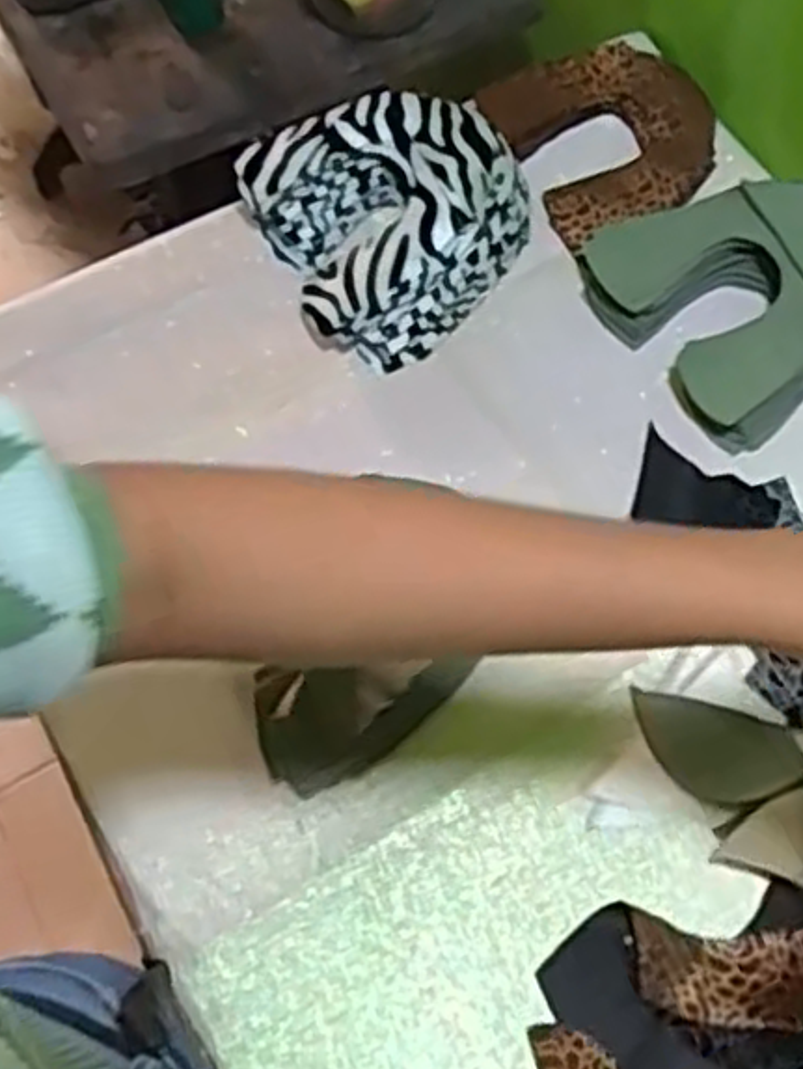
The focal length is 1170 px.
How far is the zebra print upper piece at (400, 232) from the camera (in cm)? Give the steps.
Edges: (302, 119), (428, 356)
Real size ≈ 18.2 cm
Size in pixels = √((428 − 302)² + (356 − 119)²) = 268 px
Depth = focal length × real size / size in pixels = 1170 × 18.2 / 268 = 79.5 cm
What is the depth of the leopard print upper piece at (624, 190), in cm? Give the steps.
Edges: (515, 156), (688, 75)
Real size ≈ 14.0 cm
Size in pixels = √((688 − 515)² + (156 − 75)²) = 191 px
Depth = focal length × real size / size in pixels = 1170 × 14.0 / 191 = 85.8 cm
